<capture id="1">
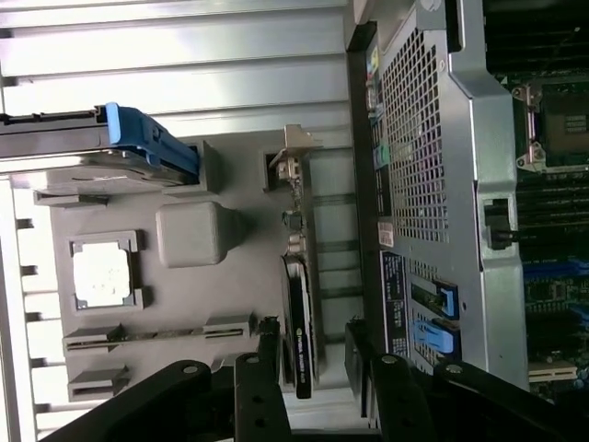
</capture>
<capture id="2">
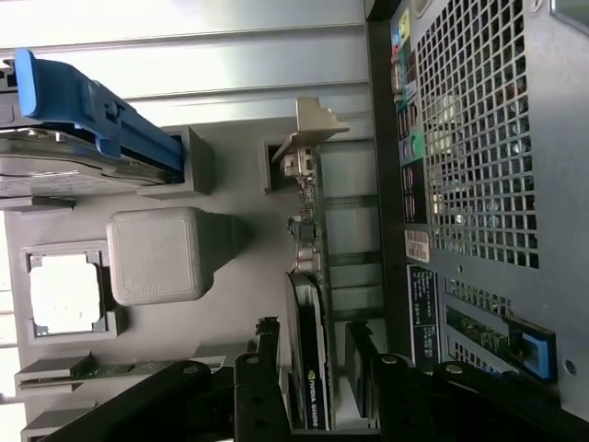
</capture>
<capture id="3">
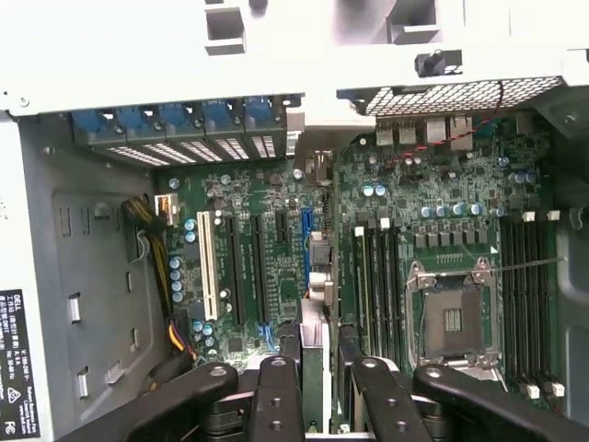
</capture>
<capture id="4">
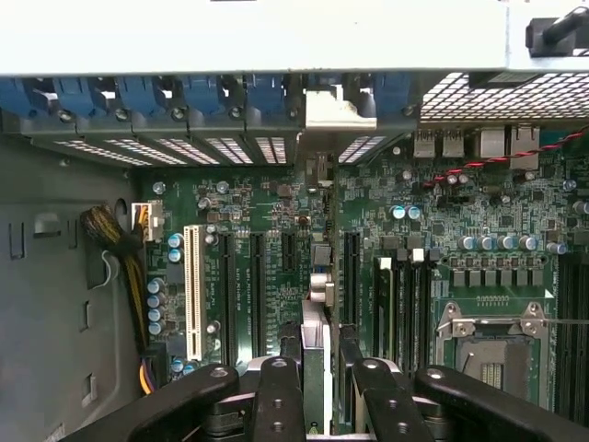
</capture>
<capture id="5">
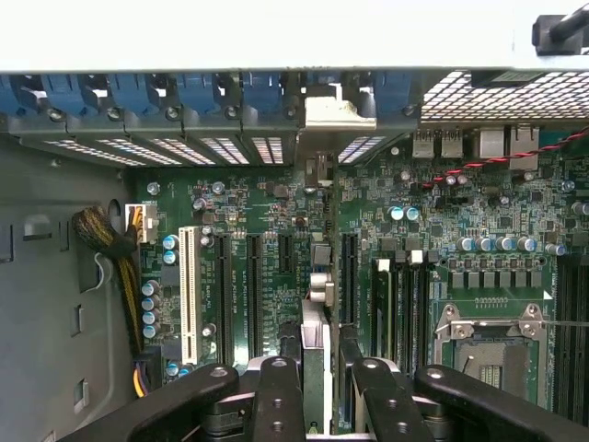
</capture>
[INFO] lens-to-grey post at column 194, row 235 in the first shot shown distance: 16.2 cm
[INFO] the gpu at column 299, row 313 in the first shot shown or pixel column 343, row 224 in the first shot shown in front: the gpu at column 299, row 313 in the first shot shown
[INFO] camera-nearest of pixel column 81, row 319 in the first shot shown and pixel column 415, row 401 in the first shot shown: pixel column 415, row 401 in the first shot shown
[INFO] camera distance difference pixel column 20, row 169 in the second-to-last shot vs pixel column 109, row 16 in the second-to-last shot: 5.3 cm
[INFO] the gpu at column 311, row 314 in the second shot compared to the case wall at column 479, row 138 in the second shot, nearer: the case wall
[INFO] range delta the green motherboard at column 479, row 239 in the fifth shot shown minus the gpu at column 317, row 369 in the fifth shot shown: 10.5 cm
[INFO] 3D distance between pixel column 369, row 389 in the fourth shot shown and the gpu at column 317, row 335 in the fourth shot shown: 4.6 cm
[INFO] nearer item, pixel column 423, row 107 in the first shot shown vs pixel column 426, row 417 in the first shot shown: pixel column 426, row 417 in the first shot shown
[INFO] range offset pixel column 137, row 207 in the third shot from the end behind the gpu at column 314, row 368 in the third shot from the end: 9.8 cm
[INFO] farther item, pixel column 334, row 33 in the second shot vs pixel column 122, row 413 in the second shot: pixel column 334, row 33 in the second shot
